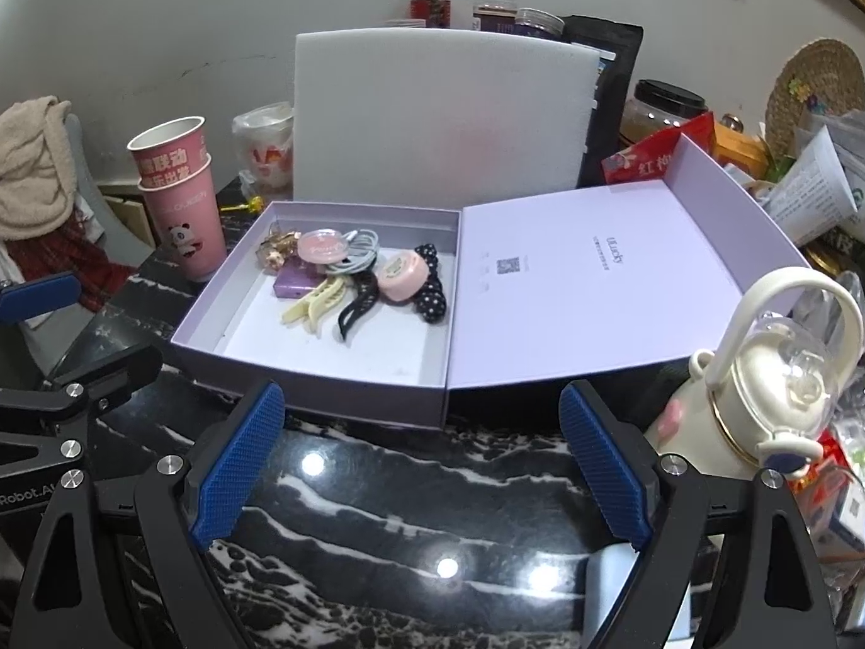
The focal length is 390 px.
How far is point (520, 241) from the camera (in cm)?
32.9
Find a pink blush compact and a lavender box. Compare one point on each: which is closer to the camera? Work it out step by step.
Pink blush compact: pixel (327, 246), depth ~ 36.8 cm
Lavender box: pixel (613, 277), depth ~ 26.2 cm
Comparison: 26.2 < 36.8
Closer to the camera: lavender box
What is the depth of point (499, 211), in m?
0.376
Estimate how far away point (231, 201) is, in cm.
54.2
